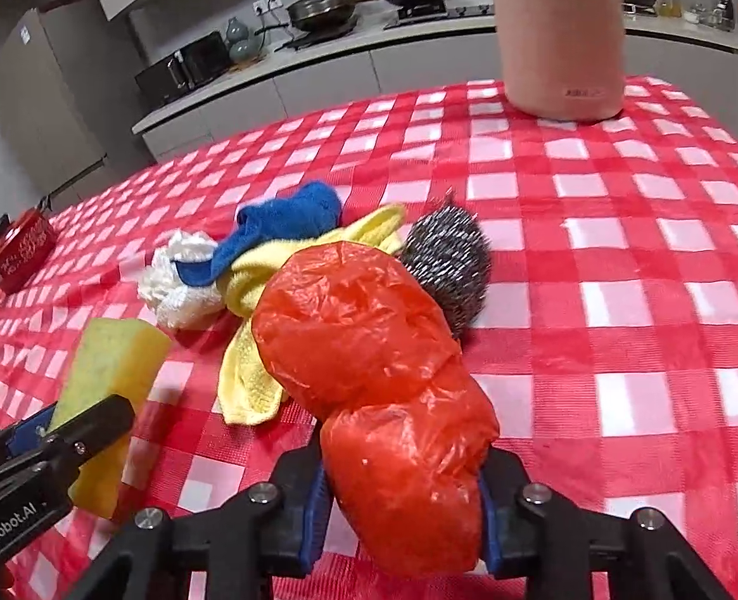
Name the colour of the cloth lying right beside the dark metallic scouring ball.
Yellow

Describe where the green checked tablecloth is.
The checked tablecloth is red and white; it covers the table.

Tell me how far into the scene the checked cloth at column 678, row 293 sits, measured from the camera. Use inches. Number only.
6.2

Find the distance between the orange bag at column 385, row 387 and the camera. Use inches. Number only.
3.6

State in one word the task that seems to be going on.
Tidying

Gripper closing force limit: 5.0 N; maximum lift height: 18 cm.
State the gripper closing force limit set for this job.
The gripper closing force limit is 5.0 N.

